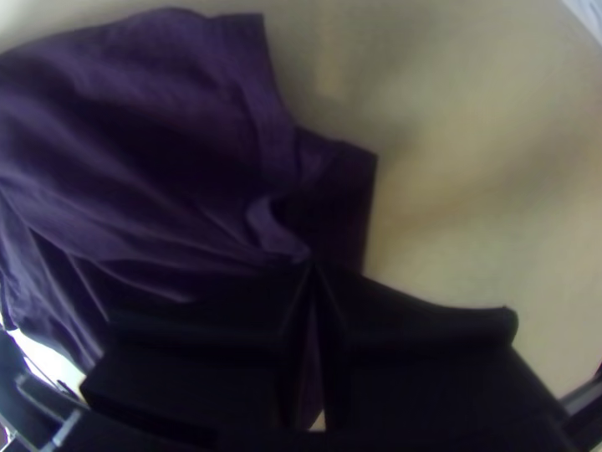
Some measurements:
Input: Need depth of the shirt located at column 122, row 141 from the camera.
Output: ~12.9 cm
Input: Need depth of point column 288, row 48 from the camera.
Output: ~10.9 cm
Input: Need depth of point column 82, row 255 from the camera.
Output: ~15.6 cm
